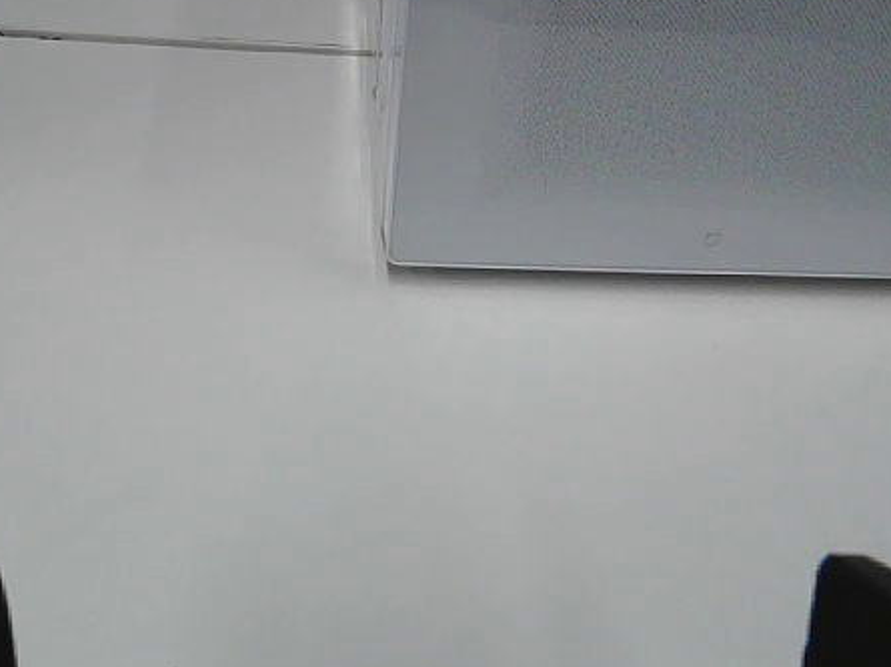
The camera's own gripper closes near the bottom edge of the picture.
distance gripper fingertips→the white microwave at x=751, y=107? Answer in cm. Number only.
41.1
